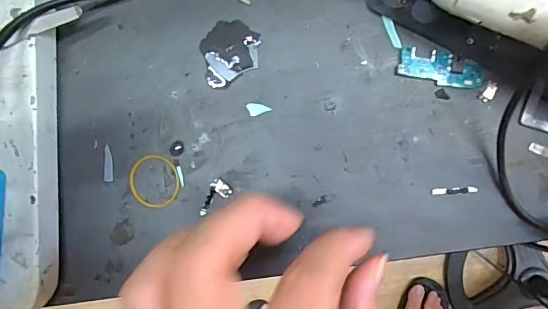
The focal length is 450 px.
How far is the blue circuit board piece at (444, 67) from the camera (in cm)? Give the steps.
Edge pixels: (399, 59), (483, 78)
True size ≈ 4.6 cm
Apparent size = √((483 − 399)² + (78 − 59)²) = 86 px
Distance from the camera = focal length × true size / apparent size = 450 × 4.6 / 86 = 24.1 cm
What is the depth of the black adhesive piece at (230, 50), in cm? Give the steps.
Edge pixels: (224, 21), (224, 88)
True size ≈ 3.7 cm
Apparent size = 88 − 21 = 67 px
Distance from the camera = focal length × true size / apparent size = 450 × 3.7 / 67 = 24.9 cm
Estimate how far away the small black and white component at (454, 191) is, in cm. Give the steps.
Edge pixels: (430, 192), (478, 189)
True size ≈ 2.6 cm
Apparent size = √((478 − 430)² + (192 − 189)²) = 48 px
Distance from the camera = focal length × true size / apparent size = 450 × 2.6 / 48 = 24.4 cm
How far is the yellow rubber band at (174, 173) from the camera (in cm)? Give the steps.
Edge pixels: (155, 154), (155, 208)
True size ≈ 3.0 cm
Apparent size = 208 − 154 = 54 px
Distance from the camera = focal length × true size / apparent size = 450 × 3.0 / 54 = 25.0 cm
